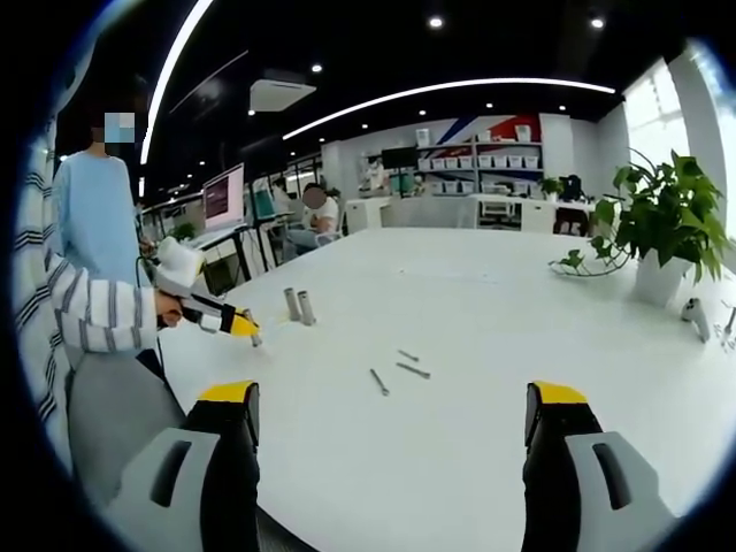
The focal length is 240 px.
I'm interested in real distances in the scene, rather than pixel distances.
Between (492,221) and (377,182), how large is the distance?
7.768 ft

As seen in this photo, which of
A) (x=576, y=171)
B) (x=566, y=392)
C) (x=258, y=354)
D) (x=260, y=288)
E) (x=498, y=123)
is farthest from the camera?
(x=498, y=123)

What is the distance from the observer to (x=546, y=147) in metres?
3.66

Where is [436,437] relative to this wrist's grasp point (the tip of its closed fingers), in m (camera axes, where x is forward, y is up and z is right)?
(0.077, -0.100, 0.052)

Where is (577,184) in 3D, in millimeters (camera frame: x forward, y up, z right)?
(2469, 1384, 2893)

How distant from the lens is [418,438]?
206 millimetres

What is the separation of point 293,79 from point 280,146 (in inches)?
68.65

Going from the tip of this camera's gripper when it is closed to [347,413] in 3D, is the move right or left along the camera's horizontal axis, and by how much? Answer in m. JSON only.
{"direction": "left", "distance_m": 0.042}

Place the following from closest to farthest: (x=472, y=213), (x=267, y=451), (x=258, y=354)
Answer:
1. (x=267, y=451)
2. (x=258, y=354)
3. (x=472, y=213)

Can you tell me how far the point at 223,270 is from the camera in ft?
7.04

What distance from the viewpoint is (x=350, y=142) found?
568.2cm

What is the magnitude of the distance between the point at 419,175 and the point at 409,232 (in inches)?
185.24

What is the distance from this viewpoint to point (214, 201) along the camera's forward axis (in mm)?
840

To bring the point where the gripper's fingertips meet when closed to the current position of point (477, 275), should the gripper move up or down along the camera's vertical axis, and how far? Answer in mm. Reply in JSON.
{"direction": "up", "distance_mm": 70}

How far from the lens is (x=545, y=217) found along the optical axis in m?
2.31

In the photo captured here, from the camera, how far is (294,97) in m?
2.80

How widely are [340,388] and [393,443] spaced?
10.9cm

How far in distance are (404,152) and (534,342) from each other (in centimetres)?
404.3

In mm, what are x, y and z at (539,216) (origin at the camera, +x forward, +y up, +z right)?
(2348, 731, 1876)

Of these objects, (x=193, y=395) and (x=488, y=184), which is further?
(x=488, y=184)

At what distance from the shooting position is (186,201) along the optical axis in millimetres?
4229

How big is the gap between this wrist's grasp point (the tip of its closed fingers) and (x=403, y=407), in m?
0.15

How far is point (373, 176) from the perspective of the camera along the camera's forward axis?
4594mm

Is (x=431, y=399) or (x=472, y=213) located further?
(x=472, y=213)

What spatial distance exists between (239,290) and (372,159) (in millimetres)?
5755

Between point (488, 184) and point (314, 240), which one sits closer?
point (314, 240)

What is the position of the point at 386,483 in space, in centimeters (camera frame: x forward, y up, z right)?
(16.0, -18.5, 0.5)
